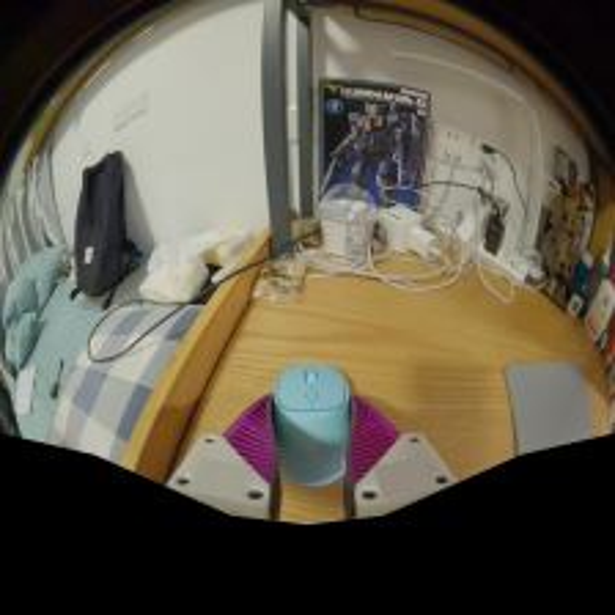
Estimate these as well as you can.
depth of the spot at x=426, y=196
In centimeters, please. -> 43.3 cm
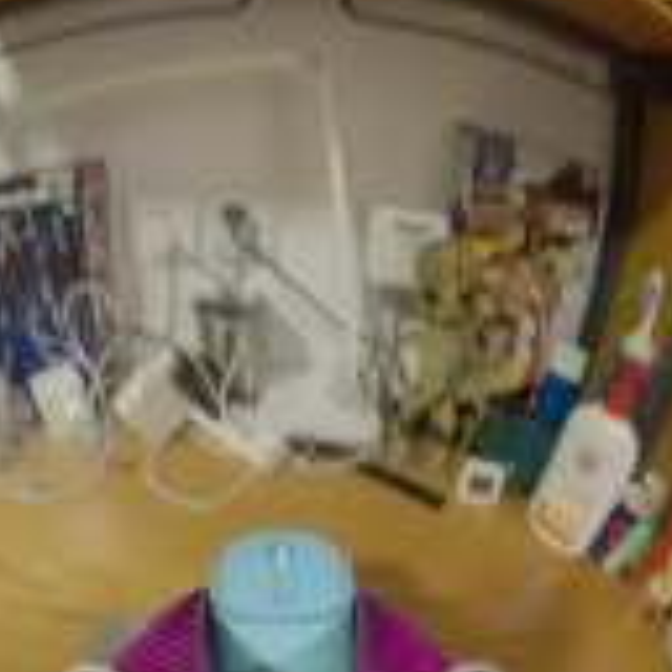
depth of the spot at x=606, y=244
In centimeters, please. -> 52.3 cm
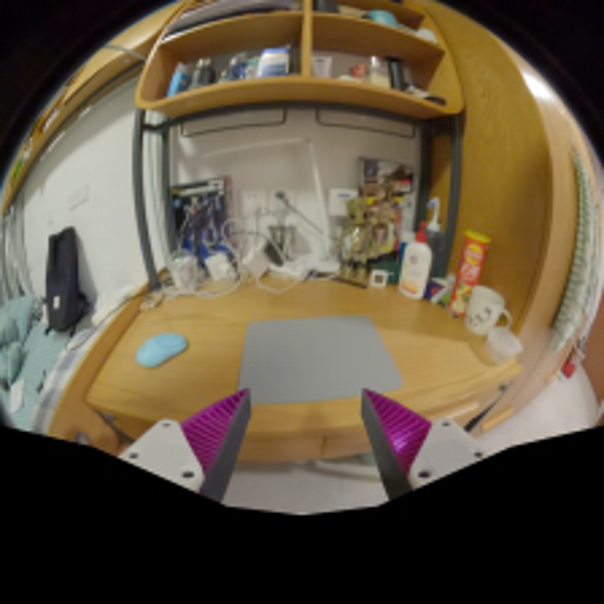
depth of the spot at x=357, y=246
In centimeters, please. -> 67.5 cm
